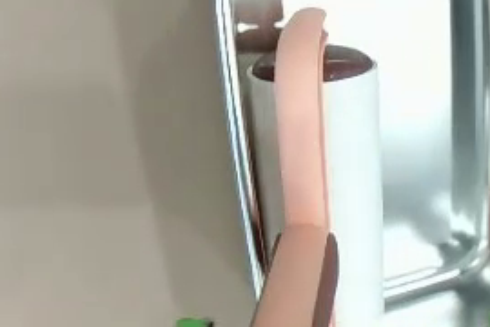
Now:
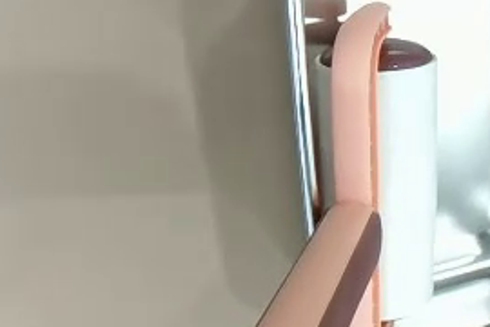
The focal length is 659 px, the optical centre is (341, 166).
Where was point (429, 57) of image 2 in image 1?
[369, 64]
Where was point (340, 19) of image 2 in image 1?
[278, 25]
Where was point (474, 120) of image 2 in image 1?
[431, 126]
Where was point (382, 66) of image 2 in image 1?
[325, 75]
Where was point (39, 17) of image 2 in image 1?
out of view
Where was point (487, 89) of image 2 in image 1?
[444, 94]
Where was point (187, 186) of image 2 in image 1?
[129, 202]
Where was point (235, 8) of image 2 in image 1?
[172, 15]
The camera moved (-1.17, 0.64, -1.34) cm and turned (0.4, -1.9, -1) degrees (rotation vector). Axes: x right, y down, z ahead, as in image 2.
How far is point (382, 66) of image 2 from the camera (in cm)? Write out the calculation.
In image 1: (325, 75)
Lens distortion: small
With the camera's turn undone = (325, 75) rotated by (-0.4, 1.9, 1) degrees = (348, 80)
Disparity in x = 348 - 382 = -34 px
Pixels from centre = 348 - 341 = 7 px
Depth = (focal length · move right - pixels from centre · move ahead) / disparity = (659 · (-1.17) - 7 · (-1.34)) / (-34) = (-771.03 - (-9.38)) / (-34) = -761.65 / (-34) = 22.4 cm
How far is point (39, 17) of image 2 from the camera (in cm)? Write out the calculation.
In image 1: out of view, so can't triangulate
Estimated depth ≈ 21.6 cm
